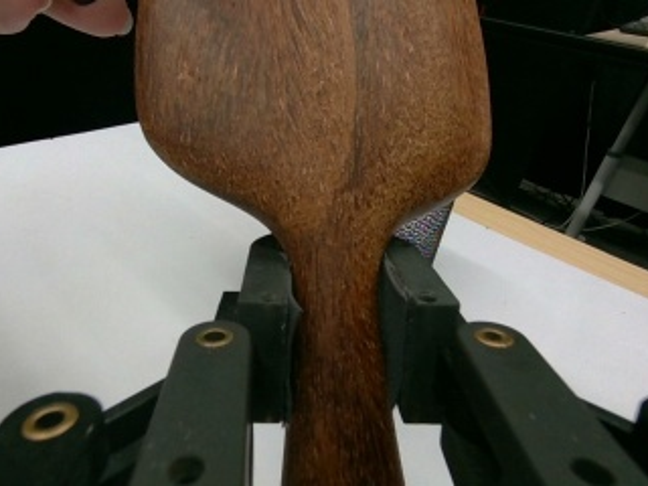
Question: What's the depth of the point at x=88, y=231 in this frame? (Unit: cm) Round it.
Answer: 34 cm

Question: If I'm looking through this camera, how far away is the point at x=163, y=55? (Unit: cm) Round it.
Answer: 8 cm

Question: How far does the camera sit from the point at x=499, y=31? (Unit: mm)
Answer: 1142 mm

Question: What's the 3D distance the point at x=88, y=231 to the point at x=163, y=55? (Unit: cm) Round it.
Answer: 31 cm

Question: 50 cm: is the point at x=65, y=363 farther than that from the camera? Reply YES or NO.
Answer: NO

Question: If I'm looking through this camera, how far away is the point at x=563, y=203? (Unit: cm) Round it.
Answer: 187 cm

